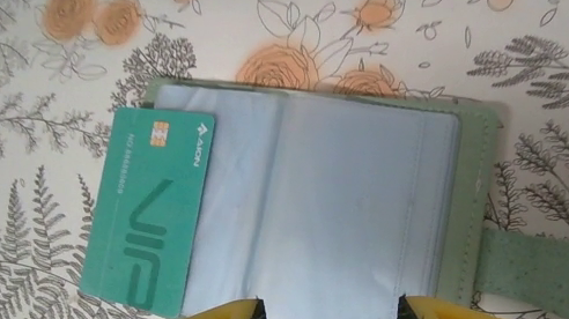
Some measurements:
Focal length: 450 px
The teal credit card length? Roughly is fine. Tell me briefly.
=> Around 0.09 meters long.
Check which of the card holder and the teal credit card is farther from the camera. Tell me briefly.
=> I'd go with the teal credit card.
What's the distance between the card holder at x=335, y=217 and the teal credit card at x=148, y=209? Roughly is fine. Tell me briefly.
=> Just about 0.09 meters.
